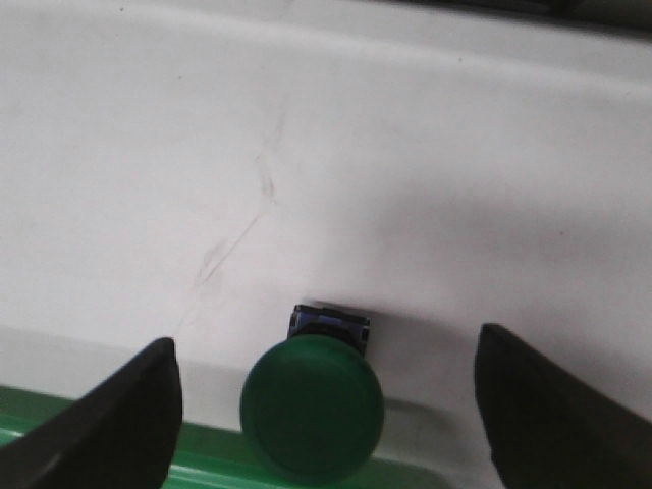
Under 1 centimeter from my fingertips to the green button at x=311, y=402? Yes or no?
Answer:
no
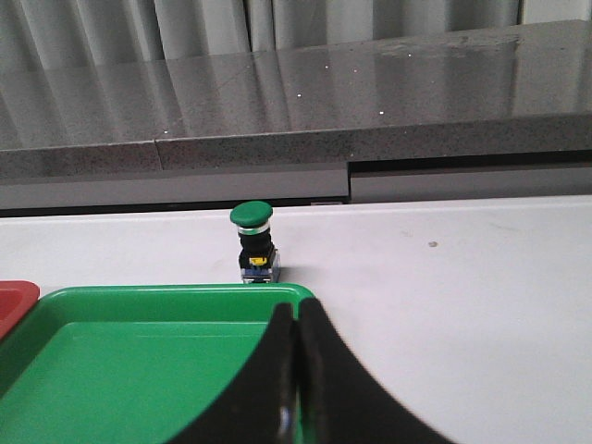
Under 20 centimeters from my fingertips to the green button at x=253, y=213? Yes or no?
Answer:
no
